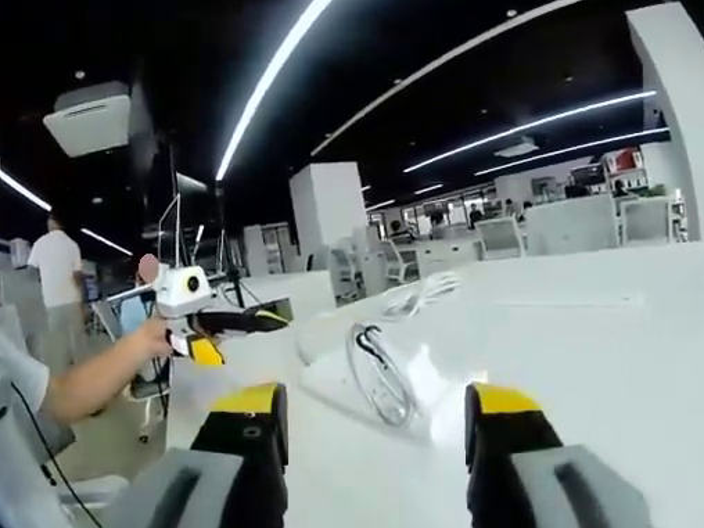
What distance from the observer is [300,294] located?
2.31 m

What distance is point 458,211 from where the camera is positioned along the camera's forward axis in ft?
15.72

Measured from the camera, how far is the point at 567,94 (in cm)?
274.3

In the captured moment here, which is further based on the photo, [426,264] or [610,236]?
[426,264]

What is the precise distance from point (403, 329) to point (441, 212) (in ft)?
15.00

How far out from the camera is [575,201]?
3.179ft

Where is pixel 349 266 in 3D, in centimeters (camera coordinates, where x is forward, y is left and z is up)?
(468.5, 3.4, -4.4)

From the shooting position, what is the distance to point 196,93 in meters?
2.46

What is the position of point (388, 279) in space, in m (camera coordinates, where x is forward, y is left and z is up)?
(3.856, -0.485, -0.202)

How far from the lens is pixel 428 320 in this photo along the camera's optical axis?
1.753 feet

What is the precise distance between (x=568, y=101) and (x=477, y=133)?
175.3 cm

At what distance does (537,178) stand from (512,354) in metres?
5.07

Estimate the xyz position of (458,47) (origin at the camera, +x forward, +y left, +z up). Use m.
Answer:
(2.221, -1.024, 2.205)

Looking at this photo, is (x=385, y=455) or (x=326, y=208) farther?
(x=326, y=208)

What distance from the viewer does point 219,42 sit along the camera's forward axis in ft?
5.97

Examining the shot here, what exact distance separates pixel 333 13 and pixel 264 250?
16.151 ft

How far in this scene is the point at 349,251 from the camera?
183.67 inches

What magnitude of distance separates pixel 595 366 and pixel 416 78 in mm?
3496

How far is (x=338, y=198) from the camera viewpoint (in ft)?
16.35

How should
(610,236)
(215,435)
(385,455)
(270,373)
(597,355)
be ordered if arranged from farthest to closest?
1. (610,236)
2. (270,373)
3. (597,355)
4. (385,455)
5. (215,435)

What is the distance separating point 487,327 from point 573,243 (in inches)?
38.03

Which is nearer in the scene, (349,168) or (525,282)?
(525,282)

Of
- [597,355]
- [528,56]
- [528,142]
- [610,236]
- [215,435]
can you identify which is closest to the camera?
[215,435]
